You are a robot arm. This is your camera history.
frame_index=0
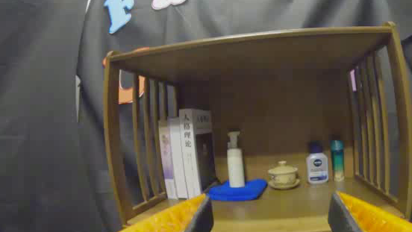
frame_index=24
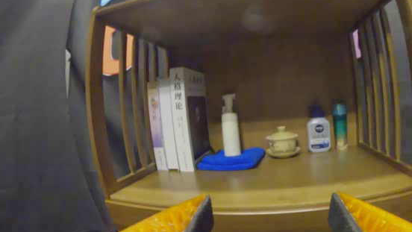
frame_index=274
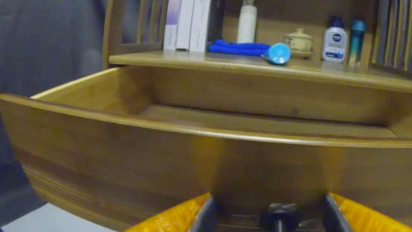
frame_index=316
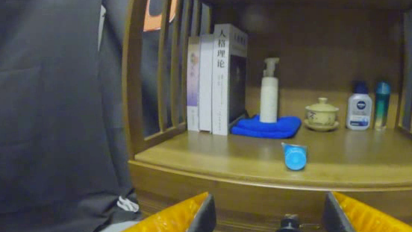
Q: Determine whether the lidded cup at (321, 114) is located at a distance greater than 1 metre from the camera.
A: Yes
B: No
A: B
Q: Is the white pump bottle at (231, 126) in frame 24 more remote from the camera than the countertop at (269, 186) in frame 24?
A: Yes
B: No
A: A
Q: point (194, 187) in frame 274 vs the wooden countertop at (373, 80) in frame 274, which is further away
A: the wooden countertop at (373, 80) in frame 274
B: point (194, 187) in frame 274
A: A
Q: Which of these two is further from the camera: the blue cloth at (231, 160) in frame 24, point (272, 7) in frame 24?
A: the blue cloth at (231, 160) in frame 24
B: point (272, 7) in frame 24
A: A
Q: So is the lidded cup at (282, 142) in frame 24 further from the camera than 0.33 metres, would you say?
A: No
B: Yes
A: B
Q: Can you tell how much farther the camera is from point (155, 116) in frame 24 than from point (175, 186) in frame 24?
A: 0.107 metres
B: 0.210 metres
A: A
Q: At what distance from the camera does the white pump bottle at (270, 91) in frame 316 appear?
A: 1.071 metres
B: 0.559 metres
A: B
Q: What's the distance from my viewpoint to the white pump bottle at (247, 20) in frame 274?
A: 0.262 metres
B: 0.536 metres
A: B
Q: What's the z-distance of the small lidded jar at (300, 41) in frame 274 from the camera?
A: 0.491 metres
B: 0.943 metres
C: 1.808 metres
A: A
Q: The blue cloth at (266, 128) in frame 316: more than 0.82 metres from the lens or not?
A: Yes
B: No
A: B
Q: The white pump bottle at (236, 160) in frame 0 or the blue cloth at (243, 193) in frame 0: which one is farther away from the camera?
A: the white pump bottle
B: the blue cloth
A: A
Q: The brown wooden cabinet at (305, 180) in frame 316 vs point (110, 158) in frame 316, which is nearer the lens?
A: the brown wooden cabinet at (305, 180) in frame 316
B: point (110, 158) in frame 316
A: A
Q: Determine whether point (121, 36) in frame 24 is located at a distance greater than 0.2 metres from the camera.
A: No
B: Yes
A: B
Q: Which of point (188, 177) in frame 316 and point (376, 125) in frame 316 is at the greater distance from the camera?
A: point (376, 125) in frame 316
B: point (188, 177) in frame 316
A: A
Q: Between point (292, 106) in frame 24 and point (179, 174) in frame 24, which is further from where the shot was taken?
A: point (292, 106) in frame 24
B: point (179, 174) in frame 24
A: A
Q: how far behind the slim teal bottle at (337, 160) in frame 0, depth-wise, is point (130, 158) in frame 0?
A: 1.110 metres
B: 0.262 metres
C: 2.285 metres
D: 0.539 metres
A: D
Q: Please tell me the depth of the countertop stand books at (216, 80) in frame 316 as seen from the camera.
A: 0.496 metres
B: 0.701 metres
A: A
